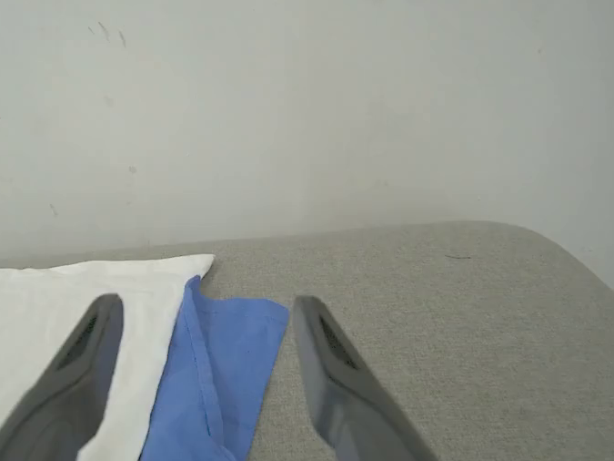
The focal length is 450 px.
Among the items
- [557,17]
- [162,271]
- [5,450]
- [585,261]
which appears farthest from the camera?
[585,261]

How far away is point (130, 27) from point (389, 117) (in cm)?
30.4

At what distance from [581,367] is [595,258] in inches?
16.60

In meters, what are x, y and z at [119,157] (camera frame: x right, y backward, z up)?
(-0.233, -0.533, 0.093)

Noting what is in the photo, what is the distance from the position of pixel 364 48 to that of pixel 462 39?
99mm

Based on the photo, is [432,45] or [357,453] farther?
[432,45]

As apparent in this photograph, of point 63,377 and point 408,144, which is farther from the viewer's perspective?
point 408,144

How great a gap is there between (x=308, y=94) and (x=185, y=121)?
0.477 ft

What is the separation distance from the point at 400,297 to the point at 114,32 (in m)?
0.392

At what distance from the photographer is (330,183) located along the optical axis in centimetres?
58.5

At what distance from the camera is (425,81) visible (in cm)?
52.8

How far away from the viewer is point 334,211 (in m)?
0.608

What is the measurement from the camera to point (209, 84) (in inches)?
19.67

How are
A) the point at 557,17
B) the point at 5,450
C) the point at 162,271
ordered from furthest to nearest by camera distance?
1. the point at 557,17
2. the point at 162,271
3. the point at 5,450

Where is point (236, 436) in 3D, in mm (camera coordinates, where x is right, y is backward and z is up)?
(-41, -257, -122)

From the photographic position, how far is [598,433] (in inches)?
10.75

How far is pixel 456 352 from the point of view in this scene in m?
0.324

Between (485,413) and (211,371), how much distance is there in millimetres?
168

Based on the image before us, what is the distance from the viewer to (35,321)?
341 millimetres

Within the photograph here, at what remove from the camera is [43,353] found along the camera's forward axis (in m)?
0.308

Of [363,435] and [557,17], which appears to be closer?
[363,435]

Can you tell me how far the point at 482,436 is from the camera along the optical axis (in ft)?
0.879

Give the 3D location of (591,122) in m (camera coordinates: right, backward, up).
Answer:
(0.314, -0.574, 0.120)
